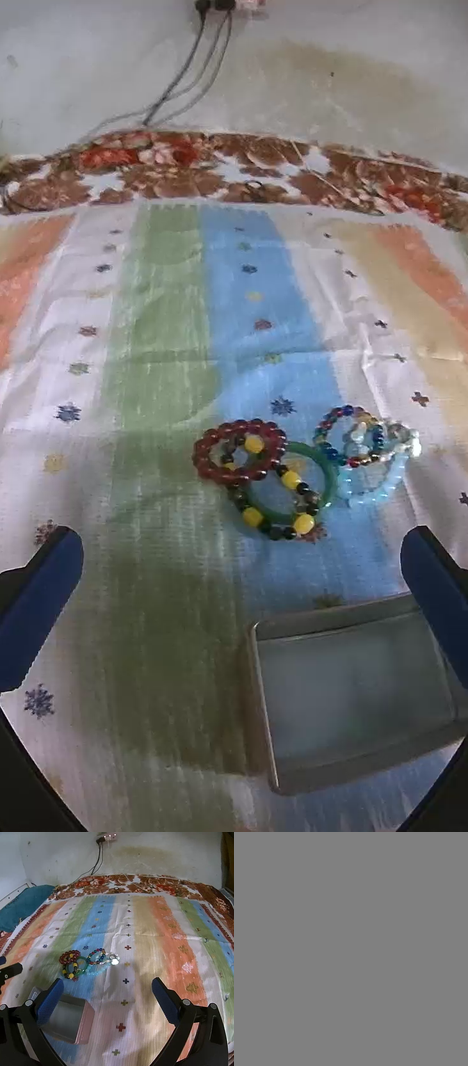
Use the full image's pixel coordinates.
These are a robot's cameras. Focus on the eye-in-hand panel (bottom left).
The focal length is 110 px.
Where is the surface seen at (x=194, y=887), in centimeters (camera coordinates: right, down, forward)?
(66.9, -51.9, 65.7)

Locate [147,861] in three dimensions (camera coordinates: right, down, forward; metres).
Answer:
(0.273, -0.730, 0.682)

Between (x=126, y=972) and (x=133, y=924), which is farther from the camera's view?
(x=133, y=924)

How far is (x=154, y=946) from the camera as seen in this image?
1.127ft

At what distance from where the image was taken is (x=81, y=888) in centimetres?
78.7

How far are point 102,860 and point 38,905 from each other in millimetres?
662

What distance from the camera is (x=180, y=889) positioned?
658 millimetres

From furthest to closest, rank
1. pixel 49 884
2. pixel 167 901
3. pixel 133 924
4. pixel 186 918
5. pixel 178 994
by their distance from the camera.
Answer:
pixel 49 884 > pixel 167 901 > pixel 186 918 > pixel 133 924 > pixel 178 994

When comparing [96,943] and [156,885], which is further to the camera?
[156,885]

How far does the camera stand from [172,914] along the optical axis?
485 mm

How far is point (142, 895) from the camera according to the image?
0.634 metres

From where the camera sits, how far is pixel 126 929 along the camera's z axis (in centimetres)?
40.9

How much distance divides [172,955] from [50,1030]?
0.399m

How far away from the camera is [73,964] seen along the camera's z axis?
1.017ft

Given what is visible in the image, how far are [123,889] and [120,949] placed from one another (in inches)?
22.09

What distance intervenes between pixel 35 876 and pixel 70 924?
1.023 meters

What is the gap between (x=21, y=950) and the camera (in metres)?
0.375
